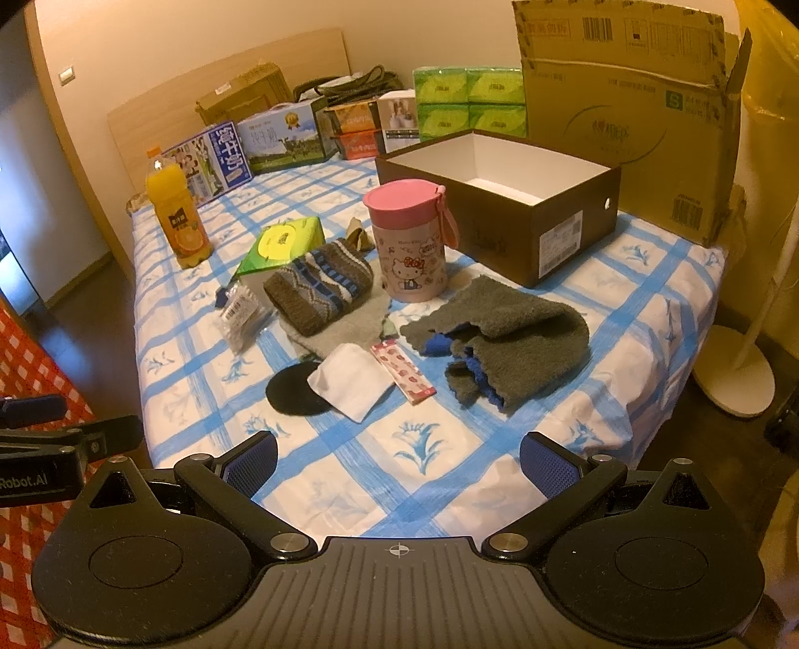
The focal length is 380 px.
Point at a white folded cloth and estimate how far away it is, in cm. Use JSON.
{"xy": [352, 382], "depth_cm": 38.9}
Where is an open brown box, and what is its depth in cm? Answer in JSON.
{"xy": [500, 200], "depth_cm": 41.5}
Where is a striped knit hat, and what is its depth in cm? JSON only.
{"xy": [320, 285], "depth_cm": 45.6}
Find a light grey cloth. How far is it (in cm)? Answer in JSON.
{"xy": [350, 322], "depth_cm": 44.9}
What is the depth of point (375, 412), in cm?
37.5
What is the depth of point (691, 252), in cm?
45.9
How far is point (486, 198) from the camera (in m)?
0.434
